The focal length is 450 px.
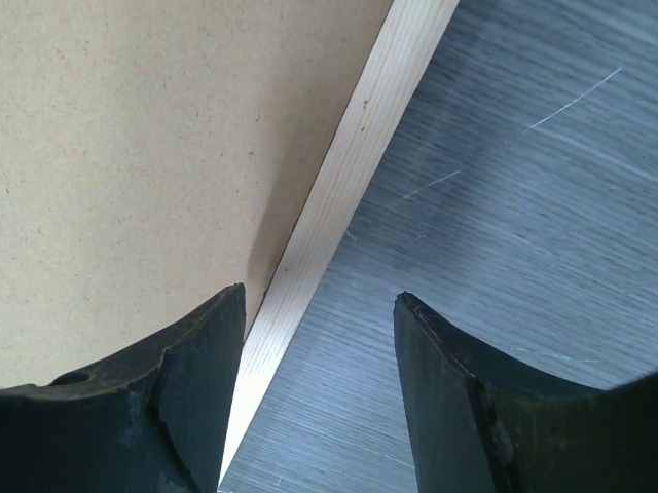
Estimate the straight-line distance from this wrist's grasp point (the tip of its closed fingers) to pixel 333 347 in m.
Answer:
0.04

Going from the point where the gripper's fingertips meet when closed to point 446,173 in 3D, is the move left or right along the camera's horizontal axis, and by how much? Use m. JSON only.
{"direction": "right", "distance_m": 0.044}

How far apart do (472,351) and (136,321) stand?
0.15 metres

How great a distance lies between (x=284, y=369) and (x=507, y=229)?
0.11m

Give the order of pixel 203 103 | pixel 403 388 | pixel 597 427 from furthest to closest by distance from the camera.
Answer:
pixel 203 103, pixel 403 388, pixel 597 427

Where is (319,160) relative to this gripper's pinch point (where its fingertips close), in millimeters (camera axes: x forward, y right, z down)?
(0, 1, -46)

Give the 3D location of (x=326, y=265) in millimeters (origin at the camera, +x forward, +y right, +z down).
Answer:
(153, -1, 7)

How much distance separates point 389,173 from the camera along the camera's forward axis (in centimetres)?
15.0

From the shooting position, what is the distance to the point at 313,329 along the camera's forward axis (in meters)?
0.18

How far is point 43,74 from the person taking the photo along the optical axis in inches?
5.77

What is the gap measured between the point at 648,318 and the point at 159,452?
0.558 ft

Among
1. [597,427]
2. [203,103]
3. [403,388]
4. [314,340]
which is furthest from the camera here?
[314,340]

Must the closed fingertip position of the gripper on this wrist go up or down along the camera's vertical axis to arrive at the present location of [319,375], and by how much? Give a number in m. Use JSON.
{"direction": "down", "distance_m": 0.038}

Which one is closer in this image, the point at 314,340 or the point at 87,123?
the point at 87,123

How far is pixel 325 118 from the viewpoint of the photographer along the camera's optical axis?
0.14 m

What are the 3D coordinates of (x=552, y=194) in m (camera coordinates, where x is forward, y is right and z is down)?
(0.146, 0.074, -0.017)

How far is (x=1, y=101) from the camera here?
5.97 inches

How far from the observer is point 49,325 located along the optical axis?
0.19 metres

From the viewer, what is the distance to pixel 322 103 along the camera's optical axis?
141 millimetres

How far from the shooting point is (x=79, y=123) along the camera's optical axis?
0.501 feet

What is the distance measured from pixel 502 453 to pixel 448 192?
0.341 ft

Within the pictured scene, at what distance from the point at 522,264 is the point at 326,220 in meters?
0.07

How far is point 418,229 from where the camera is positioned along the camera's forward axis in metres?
0.16

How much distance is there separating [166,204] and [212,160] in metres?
0.03

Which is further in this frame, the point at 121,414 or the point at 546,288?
the point at 546,288

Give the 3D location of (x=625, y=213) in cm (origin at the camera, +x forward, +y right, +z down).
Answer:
(14.6, 9.8, -1.1)
